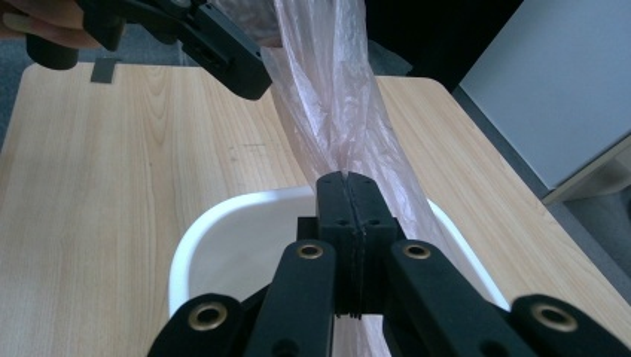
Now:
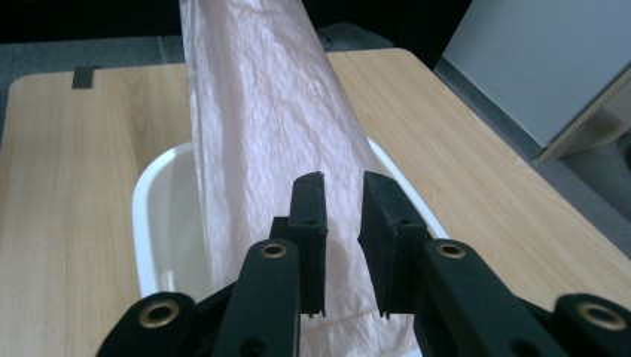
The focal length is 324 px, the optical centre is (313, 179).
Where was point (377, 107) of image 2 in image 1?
[406, 140]
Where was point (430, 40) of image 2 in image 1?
[451, 67]
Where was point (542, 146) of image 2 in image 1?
[548, 188]
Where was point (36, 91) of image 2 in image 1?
[51, 80]
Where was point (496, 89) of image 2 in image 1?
[509, 125]
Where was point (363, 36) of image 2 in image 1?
[382, 53]
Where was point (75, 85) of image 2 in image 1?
[93, 78]
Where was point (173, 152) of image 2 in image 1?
[222, 210]
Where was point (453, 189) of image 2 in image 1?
[481, 241]
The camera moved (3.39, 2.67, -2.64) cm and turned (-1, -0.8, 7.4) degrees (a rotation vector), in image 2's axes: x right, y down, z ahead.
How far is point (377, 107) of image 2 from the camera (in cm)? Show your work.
Match in image 1: (406, 140)
Lens distortion: small
With the camera's turn undone = (406, 140) rotated by (1, 0.8, -7.4) degrees = (405, 122)
Shift in x = 405 − 377 = 28 px
Pixels from centre = 405 − 313 = 92 px
Depth = (focal length × move right − pixels from centre × move ahead) / shift = (324 × 3.39 − 92 × (-2.64)) / 28 = (1098.36 − (-242.88)) / 28 = 1341.24 / 28 = 47.9 cm
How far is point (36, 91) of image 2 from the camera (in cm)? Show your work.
Match in image 1: (51, 80)
Lens distortion: small
With the camera's turn undone = (51, 80) rotated by (1, 0.8, -7.4) degrees = (46, 109)
Shift in y = 109 − 91 = 18 px
Pixels from centre = 109 − 179 = -70 px
Depth = (focal length × move down − pixels from centre × move ahead) / shift = (324 × 2.67 − (-70) × (-2.64)) / 18 = (865.08 − 184.8) / 18 = 680.28 / 18 = 37.8 cm
